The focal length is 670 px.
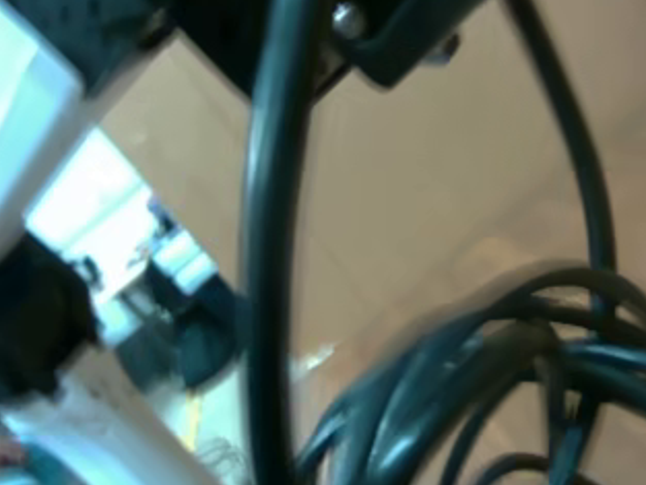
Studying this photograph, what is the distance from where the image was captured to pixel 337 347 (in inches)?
41.87

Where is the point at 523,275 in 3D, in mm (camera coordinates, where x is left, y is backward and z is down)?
(-264, -875, 44)

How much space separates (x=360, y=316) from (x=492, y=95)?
395 millimetres

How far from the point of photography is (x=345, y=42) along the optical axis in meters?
0.153

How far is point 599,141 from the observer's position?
104.1 cm

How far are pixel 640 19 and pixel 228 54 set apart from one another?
3.317 feet

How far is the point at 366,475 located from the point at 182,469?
1.371 ft

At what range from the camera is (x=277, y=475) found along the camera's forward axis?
75 millimetres

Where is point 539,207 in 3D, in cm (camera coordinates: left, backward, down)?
(-32.7, -100.4, -5.2)

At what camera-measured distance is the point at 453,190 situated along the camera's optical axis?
1038mm

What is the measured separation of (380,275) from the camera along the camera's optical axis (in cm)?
105.8

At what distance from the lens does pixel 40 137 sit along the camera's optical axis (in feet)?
1.017

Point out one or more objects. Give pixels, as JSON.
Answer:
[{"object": "looped cords", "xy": [599, 403]}]

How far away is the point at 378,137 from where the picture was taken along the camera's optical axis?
100.8cm

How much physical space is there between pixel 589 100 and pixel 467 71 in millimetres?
200

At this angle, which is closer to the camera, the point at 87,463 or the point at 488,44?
the point at 87,463

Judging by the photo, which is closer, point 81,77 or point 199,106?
point 81,77

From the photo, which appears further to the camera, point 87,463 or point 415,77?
point 415,77
